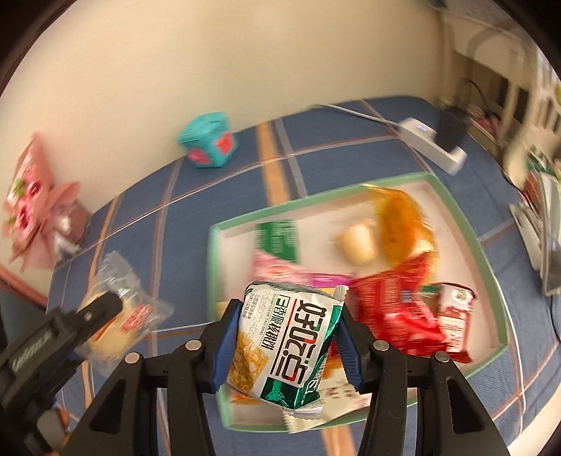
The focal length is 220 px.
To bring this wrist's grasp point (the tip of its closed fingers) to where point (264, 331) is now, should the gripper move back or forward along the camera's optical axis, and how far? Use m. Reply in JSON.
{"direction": "back", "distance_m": 0.030}

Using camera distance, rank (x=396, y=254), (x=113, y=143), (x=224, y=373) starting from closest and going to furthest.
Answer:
(x=224, y=373) < (x=396, y=254) < (x=113, y=143)

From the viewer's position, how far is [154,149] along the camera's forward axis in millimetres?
392

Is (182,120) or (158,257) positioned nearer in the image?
(158,257)

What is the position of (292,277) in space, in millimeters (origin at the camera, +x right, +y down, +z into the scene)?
(7, 24, 172)

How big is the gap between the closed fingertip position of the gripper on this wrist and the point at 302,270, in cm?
5.4

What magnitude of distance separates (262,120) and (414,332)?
45.7 centimetres

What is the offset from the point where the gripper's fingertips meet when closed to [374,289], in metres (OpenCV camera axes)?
(0.066, -0.005, 0.020)

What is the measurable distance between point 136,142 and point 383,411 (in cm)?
56.2

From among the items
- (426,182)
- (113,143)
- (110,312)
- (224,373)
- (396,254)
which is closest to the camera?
(224,373)

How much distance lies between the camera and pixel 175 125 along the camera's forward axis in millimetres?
363

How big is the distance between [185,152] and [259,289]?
0.446 meters

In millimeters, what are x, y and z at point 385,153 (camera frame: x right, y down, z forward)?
(158, -145, 286)

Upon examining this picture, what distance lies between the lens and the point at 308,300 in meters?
0.103

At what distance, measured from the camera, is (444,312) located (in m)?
0.149

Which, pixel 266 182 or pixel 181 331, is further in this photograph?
pixel 266 182

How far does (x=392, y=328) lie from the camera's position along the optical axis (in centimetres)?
12.8

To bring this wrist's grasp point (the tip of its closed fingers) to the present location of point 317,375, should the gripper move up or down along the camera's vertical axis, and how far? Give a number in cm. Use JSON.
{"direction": "down", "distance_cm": 2.4}

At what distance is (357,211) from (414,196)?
0.085 meters

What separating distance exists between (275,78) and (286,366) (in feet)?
1.504

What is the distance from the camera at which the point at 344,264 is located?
22.3cm

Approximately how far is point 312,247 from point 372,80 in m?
0.421

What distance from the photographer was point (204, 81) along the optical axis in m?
0.305

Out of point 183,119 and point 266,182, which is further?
point 183,119

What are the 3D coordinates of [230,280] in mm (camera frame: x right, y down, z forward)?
(-62, 38, 245)

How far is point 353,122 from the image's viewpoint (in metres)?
0.341

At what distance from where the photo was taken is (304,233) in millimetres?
251
